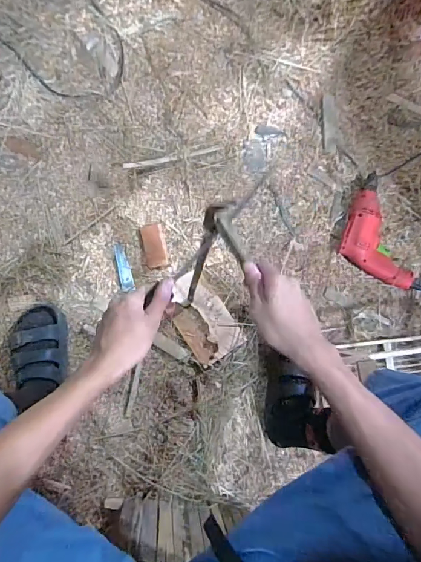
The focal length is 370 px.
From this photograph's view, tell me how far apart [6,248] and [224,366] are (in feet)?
1.759

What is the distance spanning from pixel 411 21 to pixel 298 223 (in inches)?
21.25

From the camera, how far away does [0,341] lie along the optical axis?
0.775m

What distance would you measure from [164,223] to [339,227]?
0.404 meters

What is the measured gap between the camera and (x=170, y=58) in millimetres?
940

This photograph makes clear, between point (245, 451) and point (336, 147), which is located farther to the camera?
point (336, 147)

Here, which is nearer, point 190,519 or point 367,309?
point 190,519

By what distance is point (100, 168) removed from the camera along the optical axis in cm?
87.2

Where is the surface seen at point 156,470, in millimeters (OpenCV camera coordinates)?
(-112, 398, 747)

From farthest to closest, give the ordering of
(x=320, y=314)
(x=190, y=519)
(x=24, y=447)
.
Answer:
(x=320, y=314)
(x=190, y=519)
(x=24, y=447)

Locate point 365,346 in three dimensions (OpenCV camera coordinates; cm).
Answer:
(35.9, 15.5, 86.5)

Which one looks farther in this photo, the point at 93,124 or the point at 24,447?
the point at 93,124

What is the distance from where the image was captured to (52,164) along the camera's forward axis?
2.823 feet

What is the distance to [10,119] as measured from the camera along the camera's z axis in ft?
2.777

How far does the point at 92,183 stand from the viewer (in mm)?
866

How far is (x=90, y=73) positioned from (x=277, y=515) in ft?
3.188

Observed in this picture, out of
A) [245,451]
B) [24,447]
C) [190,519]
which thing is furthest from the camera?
[245,451]

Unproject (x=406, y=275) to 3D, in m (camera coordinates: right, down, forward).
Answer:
(0.437, -0.009, 0.853)

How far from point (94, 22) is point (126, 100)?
19.9cm

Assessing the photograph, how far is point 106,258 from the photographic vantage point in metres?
0.834

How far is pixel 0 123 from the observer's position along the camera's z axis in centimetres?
83.9

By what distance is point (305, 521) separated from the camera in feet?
1.428

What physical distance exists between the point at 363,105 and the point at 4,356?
1.022 metres
